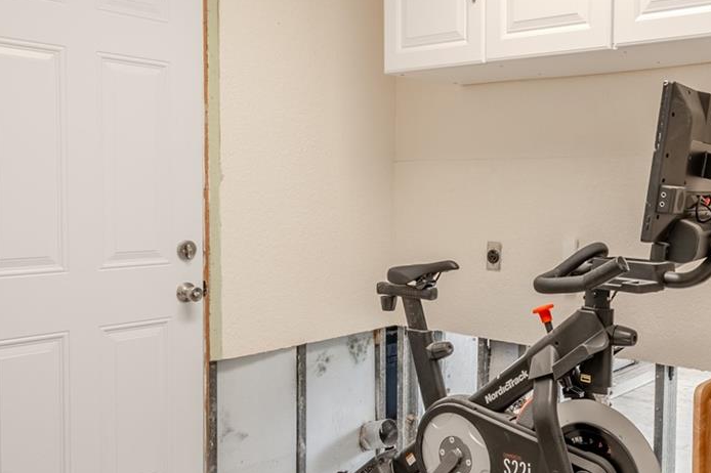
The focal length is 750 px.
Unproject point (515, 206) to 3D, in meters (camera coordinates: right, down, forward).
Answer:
(0.67, -0.13, 3.02)

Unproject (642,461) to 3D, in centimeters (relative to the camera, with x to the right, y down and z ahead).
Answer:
(91, 71, 228)

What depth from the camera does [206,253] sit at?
2.96 metres

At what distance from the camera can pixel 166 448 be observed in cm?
292

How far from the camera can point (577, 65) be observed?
2.59 meters

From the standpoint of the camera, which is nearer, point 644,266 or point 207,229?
point 644,266

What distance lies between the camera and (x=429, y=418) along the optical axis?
264 cm

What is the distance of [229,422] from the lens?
3.07 metres

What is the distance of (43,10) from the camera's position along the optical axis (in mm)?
2533

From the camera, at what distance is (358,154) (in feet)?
11.1

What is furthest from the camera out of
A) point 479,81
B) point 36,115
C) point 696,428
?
point 479,81

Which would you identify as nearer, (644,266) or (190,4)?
(644,266)

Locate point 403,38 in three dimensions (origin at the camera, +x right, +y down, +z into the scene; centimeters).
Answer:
(20, -76, 286)

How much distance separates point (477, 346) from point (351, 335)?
22.8 inches

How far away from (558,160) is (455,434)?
1119 mm

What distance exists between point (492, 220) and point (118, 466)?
1659 mm

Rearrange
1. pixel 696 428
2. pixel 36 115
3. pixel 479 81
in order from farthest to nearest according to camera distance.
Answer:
pixel 479 81 > pixel 36 115 > pixel 696 428

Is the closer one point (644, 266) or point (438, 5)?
point (644, 266)

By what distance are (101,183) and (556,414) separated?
5.52 ft

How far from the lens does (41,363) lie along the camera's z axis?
8.57 feet

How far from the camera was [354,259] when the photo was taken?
11.2ft

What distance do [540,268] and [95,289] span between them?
162cm

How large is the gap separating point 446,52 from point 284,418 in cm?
164
